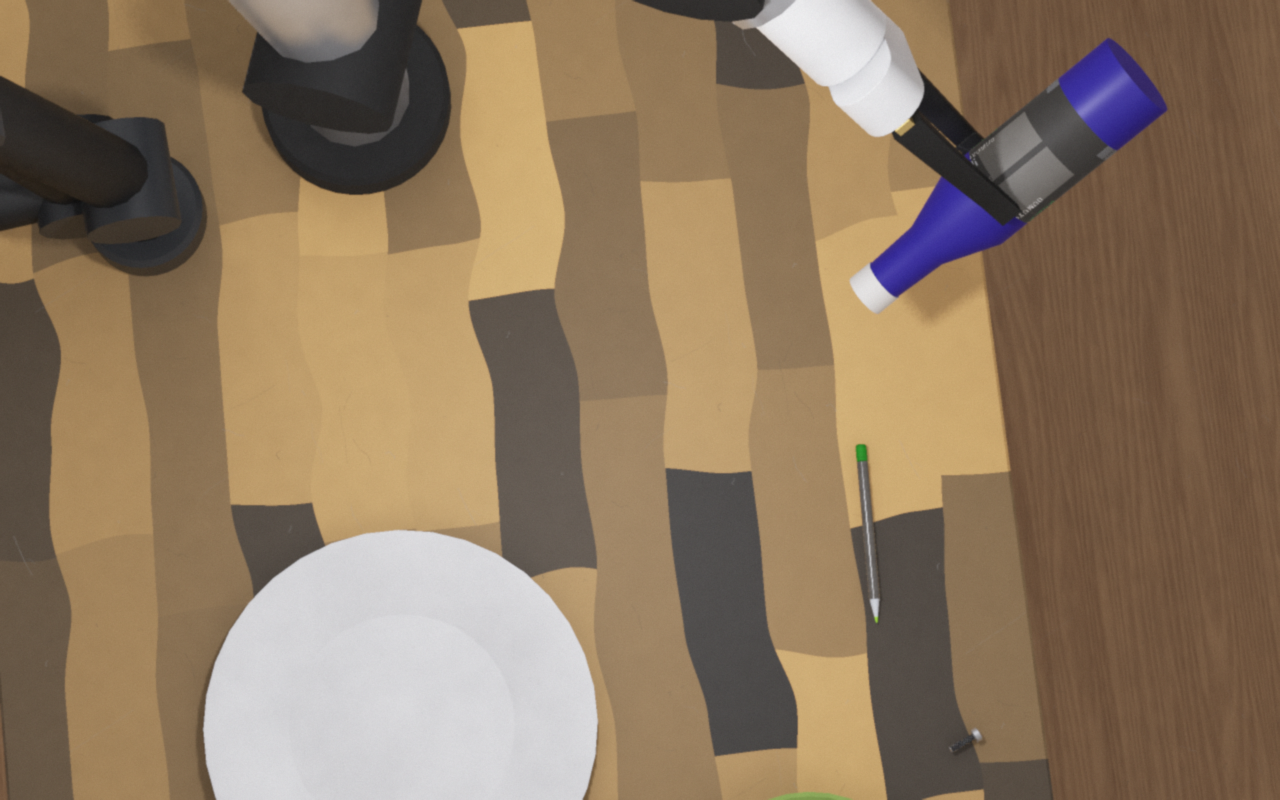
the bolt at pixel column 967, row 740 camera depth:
2.37 m
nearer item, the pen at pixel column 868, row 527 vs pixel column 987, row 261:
The pen at pixel column 868, row 527
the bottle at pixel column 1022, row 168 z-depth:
2.26 m
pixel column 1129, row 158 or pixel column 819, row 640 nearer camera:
Pixel column 819, row 640
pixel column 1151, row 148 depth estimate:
3.23 m
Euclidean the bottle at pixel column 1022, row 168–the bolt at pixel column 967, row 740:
0.39 m
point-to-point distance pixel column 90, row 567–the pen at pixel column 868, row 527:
0.53 m
